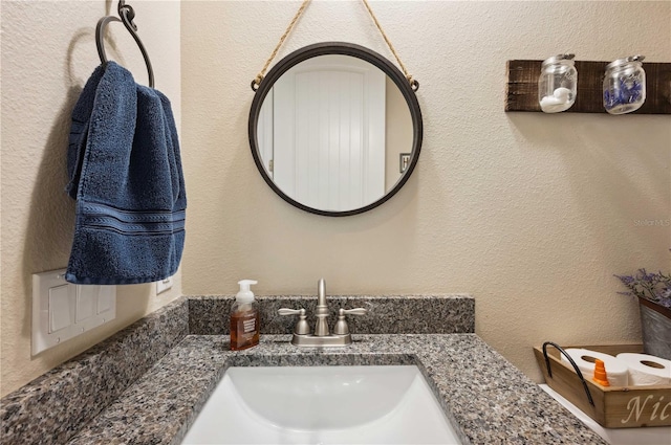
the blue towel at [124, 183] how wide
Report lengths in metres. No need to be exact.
Close to 0.18 metres.

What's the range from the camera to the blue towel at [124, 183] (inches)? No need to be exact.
Roughly 25 inches.

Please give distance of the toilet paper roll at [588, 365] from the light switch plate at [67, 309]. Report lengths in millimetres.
I'd say 1015 millimetres.

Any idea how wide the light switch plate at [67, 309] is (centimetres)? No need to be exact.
Approximately 13 centimetres.

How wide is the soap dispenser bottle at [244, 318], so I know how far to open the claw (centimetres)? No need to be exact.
I'd estimate 6 centimetres.

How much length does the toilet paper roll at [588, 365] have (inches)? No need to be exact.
Roughly 6 inches.

